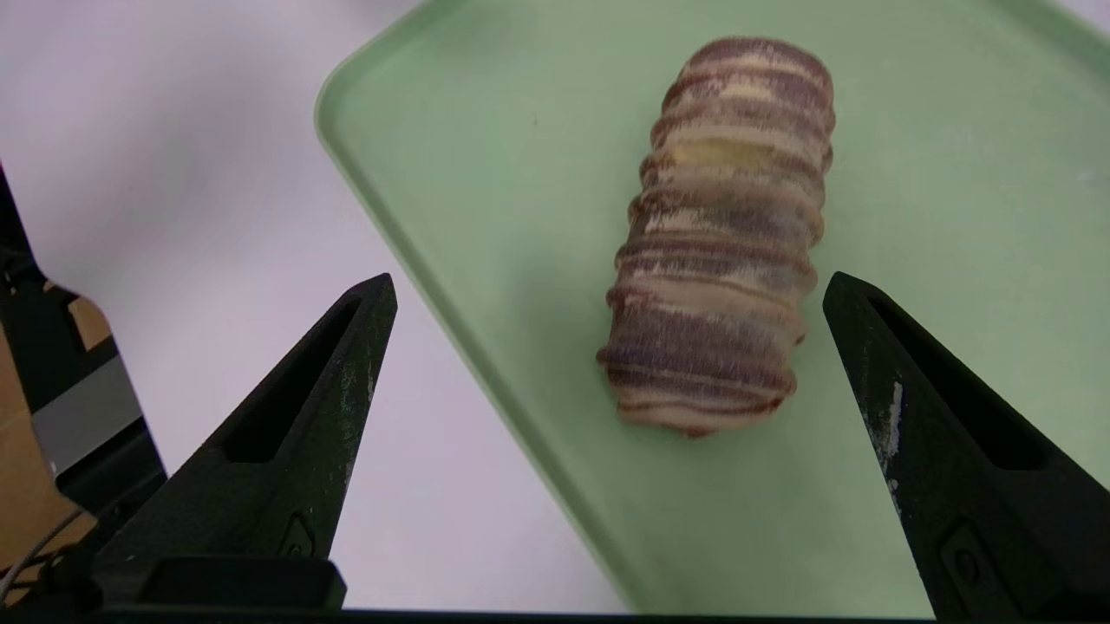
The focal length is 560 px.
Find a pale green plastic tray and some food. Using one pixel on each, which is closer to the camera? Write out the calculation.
Pale green plastic tray: pixel (487, 111), depth ≈ 26.9 cm
Food: pixel (714, 269), depth ≈ 18.2 cm
Compare the depths: 18.2 < 26.9
Closer to the camera: food
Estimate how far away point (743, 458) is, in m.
0.205
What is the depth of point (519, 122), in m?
0.264
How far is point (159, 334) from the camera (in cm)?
27.4
